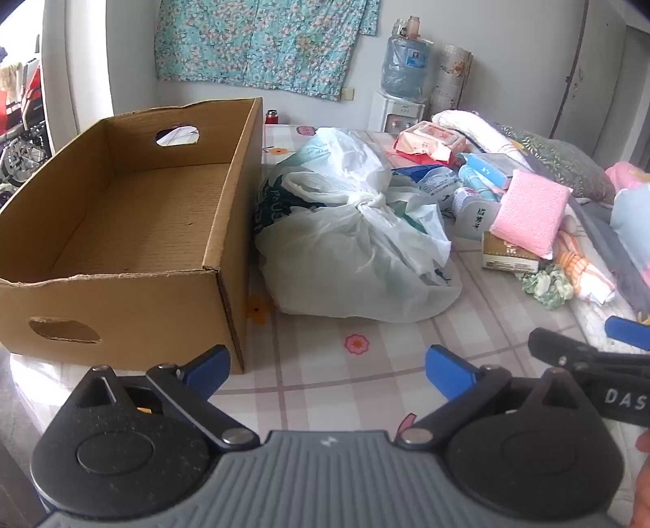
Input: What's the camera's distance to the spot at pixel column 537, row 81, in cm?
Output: 147.6 centimetres
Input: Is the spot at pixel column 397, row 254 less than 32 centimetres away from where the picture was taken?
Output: yes
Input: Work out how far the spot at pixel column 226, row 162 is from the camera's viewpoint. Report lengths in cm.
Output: 44.3 centimetres
